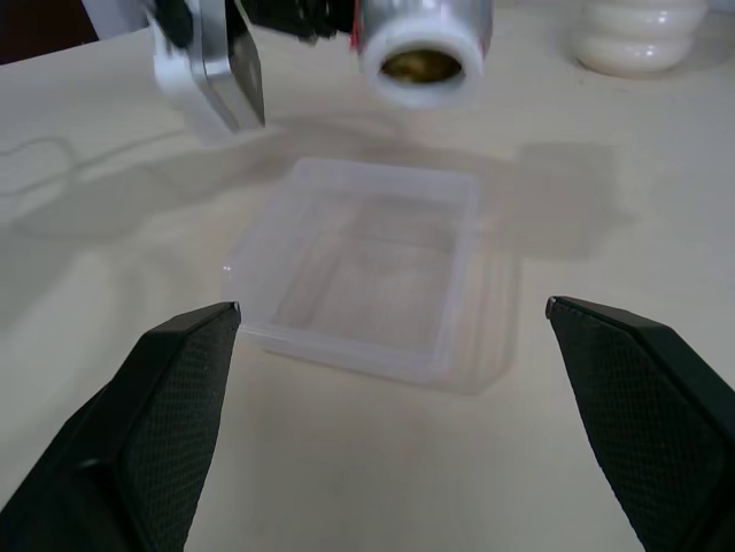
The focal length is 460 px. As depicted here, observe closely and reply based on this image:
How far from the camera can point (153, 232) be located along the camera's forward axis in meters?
0.28

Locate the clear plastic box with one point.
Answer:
[355, 265]

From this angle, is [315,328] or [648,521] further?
[315,328]

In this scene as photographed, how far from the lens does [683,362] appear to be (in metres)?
0.07

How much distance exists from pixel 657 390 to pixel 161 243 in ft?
0.89

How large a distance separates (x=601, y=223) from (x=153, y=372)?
0.874 feet

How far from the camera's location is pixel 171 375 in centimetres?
6.7

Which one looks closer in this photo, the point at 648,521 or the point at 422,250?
the point at 648,521

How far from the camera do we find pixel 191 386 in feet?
0.24

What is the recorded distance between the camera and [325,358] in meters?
0.20

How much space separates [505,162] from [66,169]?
333 millimetres

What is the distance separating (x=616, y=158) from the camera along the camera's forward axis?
12.44 inches

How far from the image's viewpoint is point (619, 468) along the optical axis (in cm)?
7.6

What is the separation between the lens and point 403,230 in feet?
0.90

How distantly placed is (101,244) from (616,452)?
294mm

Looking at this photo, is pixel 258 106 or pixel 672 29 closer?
pixel 258 106

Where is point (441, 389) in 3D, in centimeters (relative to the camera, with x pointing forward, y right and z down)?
(19.1, 3.3, 4.8)

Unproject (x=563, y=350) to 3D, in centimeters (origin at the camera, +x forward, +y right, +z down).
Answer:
(9.7, 4.3, 1.6)
